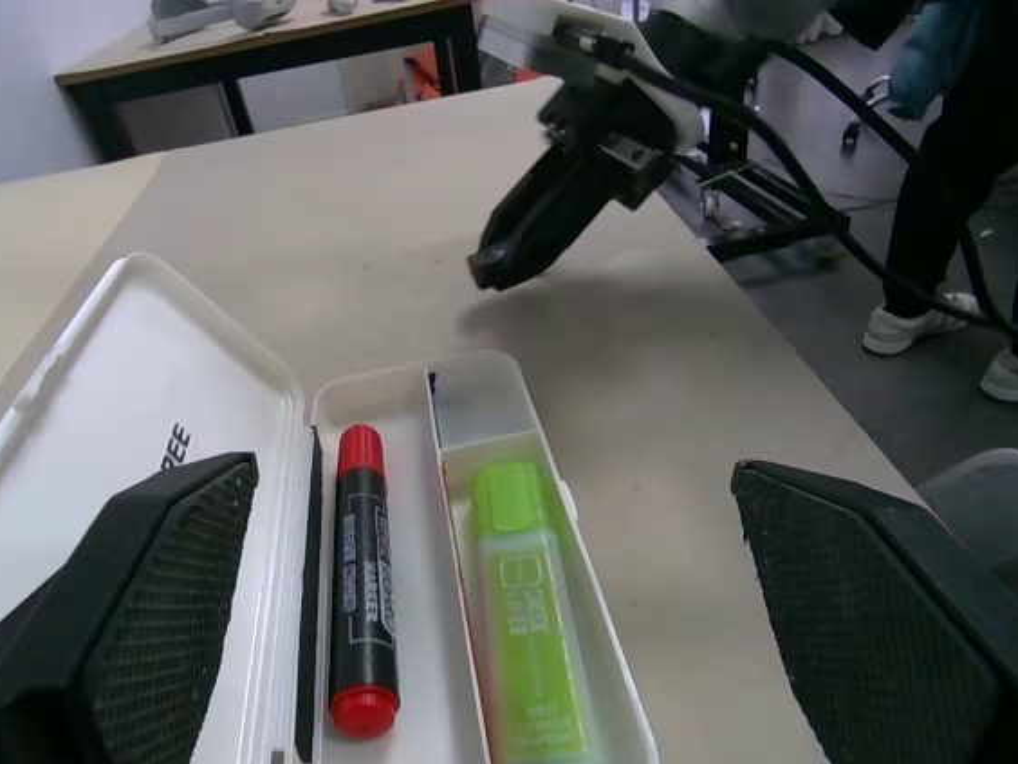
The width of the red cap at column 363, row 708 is 0.6 inches.
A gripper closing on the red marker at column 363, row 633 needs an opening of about 0.7 inches.
